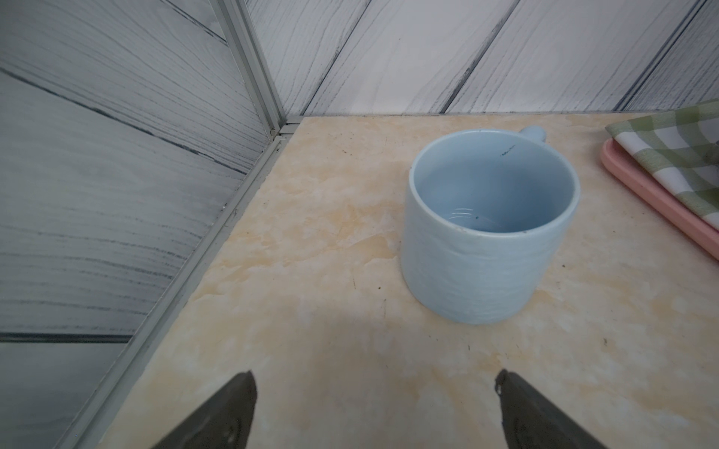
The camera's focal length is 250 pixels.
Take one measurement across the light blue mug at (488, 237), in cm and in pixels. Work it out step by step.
Actual span ≈ 12.1 cm
Endpoints: (479, 323), (500, 130)
Span in pixels = √((500 − 479)² + (323 − 130)²) = 194 px
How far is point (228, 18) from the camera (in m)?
0.314
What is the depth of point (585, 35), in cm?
29.5
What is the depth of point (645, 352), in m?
0.158
